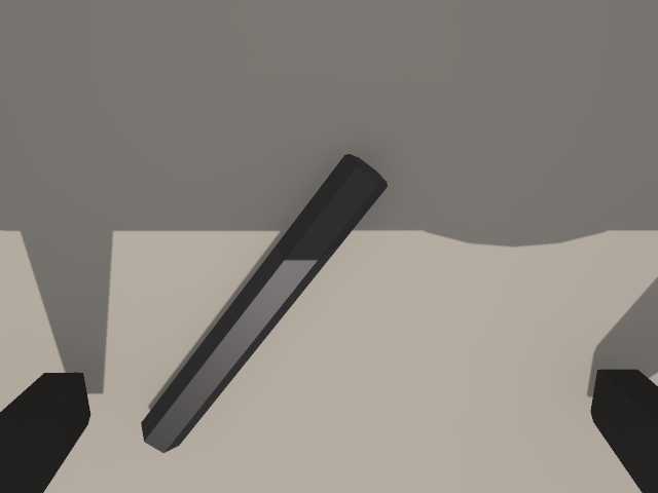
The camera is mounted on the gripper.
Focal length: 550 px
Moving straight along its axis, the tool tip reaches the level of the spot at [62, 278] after 0.005 meters.
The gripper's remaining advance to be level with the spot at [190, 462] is 0.006 meters.
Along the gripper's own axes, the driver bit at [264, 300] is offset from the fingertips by 0.014 meters left, 0.022 meters up and 0.004 meters back.
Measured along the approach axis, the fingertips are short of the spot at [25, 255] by 0.005 meters.
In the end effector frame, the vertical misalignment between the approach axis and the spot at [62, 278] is 0.023 meters up.
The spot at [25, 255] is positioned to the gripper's left.
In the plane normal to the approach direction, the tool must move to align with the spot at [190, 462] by 0.034 meters left and 0.023 meters down.
